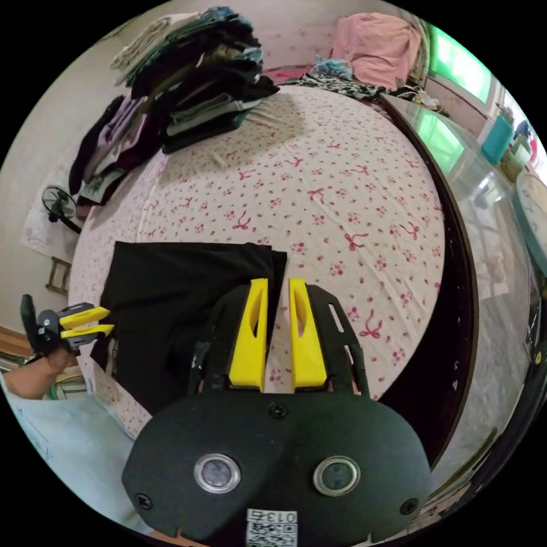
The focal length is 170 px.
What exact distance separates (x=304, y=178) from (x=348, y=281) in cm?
16.6

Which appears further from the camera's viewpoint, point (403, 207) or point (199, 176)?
point (199, 176)

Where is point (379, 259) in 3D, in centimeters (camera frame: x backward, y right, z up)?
(-17.3, 12.3, 1.7)

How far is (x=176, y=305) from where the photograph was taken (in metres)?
0.210

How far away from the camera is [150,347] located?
7.89 inches

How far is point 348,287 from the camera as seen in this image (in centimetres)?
17.2

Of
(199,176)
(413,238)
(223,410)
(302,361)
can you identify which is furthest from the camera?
(199,176)

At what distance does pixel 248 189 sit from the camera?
0.800 ft

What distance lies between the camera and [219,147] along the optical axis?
311mm

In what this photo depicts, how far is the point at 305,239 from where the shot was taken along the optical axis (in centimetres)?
19.9

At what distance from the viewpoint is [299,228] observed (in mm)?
205

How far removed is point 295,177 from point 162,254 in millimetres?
246

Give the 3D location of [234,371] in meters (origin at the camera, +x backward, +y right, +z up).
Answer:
(-0.060, -0.016, -0.040)

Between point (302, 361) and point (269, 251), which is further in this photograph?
point (269, 251)

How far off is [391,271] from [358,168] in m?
0.175

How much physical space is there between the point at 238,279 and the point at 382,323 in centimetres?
17.3

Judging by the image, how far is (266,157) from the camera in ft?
0.863

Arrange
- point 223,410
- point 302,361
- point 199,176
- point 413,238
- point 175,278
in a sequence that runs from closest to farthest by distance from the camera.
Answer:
point 223,410 → point 302,361 → point 413,238 → point 175,278 → point 199,176

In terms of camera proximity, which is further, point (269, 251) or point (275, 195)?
point (275, 195)

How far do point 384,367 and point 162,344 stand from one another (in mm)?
286

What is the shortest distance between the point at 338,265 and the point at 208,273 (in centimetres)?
16.2

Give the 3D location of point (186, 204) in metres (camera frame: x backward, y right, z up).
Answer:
(-0.269, -0.159, 0.126)

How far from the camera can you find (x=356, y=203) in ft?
0.656
